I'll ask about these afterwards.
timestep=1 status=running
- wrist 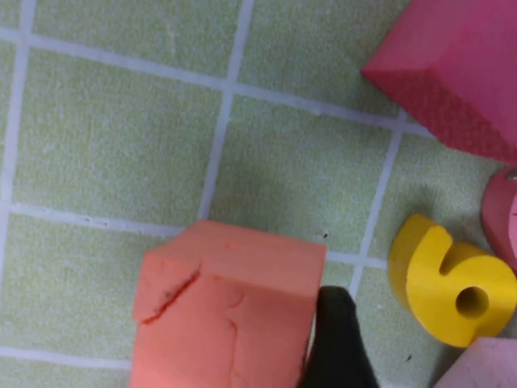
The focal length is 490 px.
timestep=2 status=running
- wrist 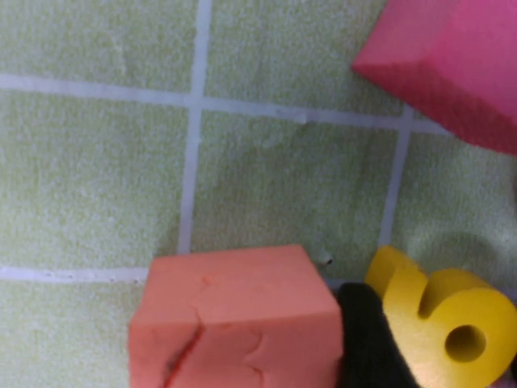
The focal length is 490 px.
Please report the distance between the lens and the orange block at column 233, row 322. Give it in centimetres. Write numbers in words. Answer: Nine centimetres.
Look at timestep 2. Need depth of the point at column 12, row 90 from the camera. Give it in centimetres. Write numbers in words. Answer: Eleven centimetres.
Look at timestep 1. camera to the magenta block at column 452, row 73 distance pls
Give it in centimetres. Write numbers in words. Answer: Ten centimetres.
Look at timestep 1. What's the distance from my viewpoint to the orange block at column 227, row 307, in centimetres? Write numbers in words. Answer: Ten centimetres.
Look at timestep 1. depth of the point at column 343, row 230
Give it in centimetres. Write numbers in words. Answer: Fifteen centimetres.
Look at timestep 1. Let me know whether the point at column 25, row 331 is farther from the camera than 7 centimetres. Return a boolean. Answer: True
